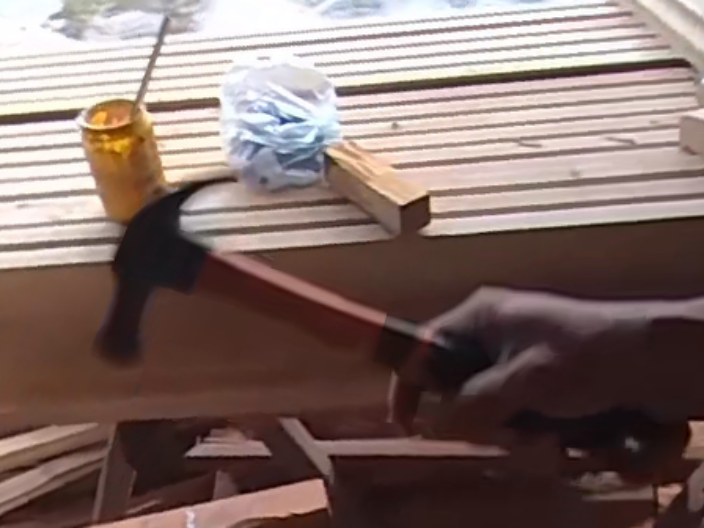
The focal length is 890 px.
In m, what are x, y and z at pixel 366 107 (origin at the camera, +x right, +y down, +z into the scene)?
(0.023, -0.239, 1.351)

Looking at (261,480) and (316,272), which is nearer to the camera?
(316,272)

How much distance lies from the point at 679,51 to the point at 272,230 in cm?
71.4

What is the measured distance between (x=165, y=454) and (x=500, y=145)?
2.574 feet

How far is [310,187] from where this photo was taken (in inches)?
47.25

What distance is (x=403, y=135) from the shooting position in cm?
131.3

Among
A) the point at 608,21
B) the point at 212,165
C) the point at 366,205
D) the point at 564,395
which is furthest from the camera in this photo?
the point at 608,21

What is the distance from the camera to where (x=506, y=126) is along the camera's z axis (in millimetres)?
1301

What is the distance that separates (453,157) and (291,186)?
9.52 inches

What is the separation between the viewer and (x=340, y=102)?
1.343 m

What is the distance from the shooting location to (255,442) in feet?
4.938

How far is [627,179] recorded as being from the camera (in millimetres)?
1155

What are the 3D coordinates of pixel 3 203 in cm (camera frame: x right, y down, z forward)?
(-51.3, -8.9, 130.3)

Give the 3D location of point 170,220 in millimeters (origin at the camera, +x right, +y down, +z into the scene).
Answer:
(-97, -23, 472)

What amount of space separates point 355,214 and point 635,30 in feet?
2.096

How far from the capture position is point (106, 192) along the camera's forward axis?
117.6 centimetres

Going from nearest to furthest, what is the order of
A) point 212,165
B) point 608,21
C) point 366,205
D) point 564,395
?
point 564,395
point 366,205
point 212,165
point 608,21

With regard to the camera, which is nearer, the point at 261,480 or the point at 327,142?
the point at 327,142

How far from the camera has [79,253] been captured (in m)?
1.165

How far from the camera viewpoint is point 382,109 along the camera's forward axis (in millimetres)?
1351

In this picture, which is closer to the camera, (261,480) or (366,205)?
(366,205)

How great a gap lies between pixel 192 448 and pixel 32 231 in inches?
20.37

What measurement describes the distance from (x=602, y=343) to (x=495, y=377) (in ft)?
0.187
